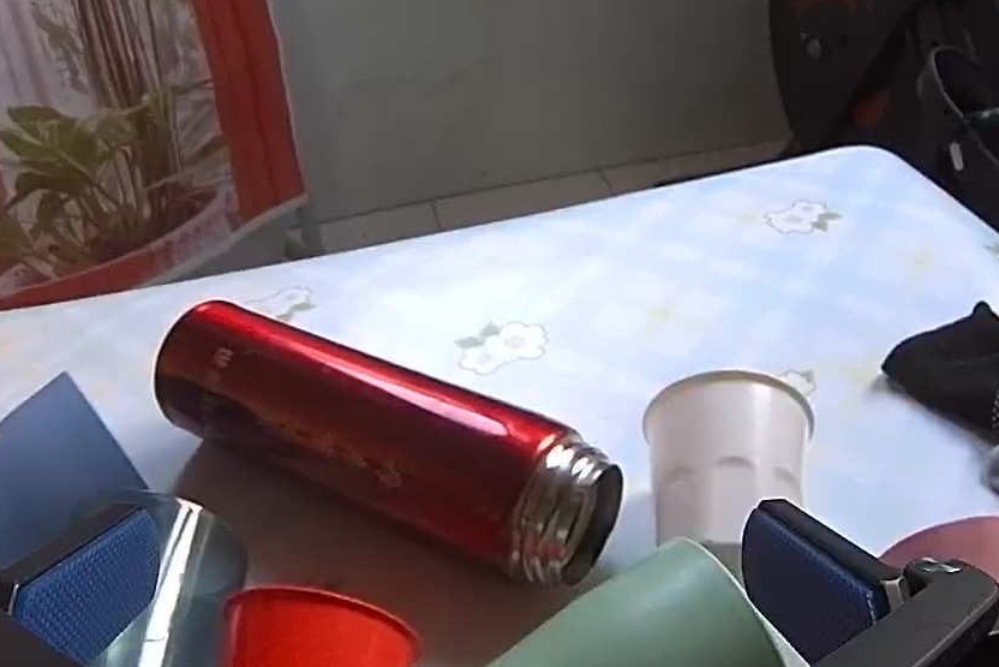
Input: Which is closer: the exercise bike, the red metal flask?
Output: The red metal flask
Input: Could a parallel gripper set to 1 in close around the red metal flask?
Output: No
Input: How much distance separates the camera from the green cup at (656, 654)?
Output: About 8.6 in
